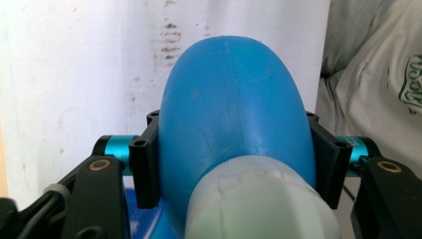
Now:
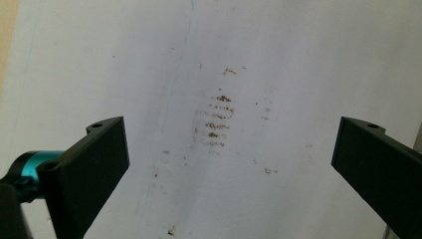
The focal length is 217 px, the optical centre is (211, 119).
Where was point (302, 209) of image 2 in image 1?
hidden
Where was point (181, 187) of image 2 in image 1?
[155, 104]
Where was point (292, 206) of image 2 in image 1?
hidden
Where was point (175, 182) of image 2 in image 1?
[149, 101]
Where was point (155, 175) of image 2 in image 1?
[133, 99]
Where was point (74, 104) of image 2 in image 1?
[54, 56]
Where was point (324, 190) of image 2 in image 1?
hidden
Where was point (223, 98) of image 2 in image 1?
[170, 25]
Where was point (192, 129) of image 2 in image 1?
[152, 56]
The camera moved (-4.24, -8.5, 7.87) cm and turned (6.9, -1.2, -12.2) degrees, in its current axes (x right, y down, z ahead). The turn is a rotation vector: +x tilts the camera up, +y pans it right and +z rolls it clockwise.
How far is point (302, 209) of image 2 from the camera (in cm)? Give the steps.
In image 1: hidden, so can't triangulate
Depth ≈ 26.8 cm
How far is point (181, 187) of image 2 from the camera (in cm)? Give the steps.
In image 1: (155, 104)
Lens distortion: small
Corrected for the turn = (155, 104) rotated by (-6.9, 1.2, 12.2) degrees = (162, 119)
Parallax in y = 119 - 187 = -68 px
Pixels from centre = 119 - 119 = 0 px
Depth = (focal length · move down - pixels from centre · move ahead) / parallax = (217 · (-8.5) - 0 · 7.87) / (-68) = (-1844.5 - 0) / (-68) = -1844.5 / (-68) = 27.1 cm
